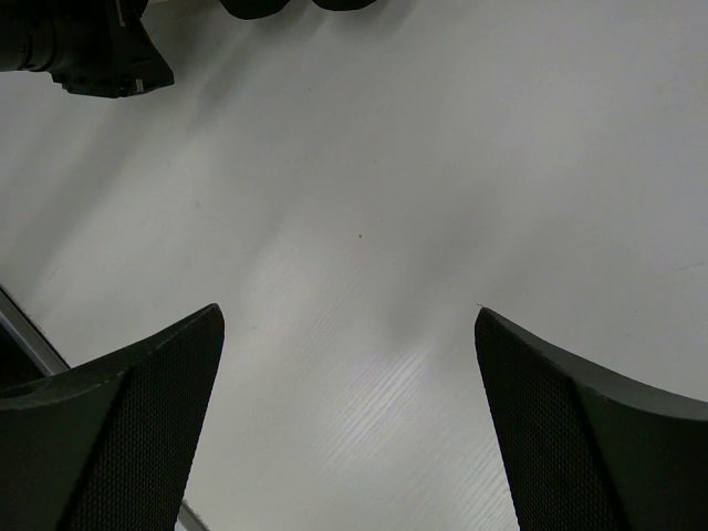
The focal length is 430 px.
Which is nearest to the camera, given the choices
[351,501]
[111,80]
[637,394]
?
[637,394]

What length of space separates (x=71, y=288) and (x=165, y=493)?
17.20 inches

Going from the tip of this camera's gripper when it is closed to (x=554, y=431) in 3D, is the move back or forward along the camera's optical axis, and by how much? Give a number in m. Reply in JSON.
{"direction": "back", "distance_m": 0.057}

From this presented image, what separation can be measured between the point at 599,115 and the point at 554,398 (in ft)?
1.126

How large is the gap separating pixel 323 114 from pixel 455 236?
0.564 feet

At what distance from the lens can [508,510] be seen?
334 millimetres

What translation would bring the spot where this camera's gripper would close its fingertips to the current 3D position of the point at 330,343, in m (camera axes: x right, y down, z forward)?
(-0.020, 0.051, 0.234)

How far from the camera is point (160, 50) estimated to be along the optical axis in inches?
18.45

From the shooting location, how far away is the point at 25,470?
6.2 centimetres

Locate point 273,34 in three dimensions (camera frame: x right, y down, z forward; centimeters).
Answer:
(-8.3, -23.4, 43.8)

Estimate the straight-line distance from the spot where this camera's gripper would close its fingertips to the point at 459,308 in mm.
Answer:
231

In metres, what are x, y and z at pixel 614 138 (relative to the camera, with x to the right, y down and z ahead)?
(0.212, -0.103, 0.351)

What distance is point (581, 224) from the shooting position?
0.348 metres

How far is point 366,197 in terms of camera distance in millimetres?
393

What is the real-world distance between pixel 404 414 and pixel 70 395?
31.7 centimetres

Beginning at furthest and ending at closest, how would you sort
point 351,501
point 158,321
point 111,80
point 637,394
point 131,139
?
point 131,139 > point 158,321 > point 351,501 > point 111,80 > point 637,394

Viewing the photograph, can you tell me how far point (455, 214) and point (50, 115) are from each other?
474 millimetres

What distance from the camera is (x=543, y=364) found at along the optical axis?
9.8 centimetres

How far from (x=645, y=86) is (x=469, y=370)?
273 mm

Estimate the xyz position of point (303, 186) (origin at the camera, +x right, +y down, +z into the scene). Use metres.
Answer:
(-0.049, -0.074, 0.409)

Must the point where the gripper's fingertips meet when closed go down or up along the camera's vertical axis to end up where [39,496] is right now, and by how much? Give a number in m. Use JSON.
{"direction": "down", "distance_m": 0.018}

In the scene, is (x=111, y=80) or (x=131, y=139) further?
(x=131, y=139)

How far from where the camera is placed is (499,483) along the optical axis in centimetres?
33.7

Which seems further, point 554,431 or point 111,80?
point 111,80

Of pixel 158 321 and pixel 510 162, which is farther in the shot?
pixel 158 321

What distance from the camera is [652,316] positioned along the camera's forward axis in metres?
0.328

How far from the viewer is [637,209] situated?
34.0 centimetres
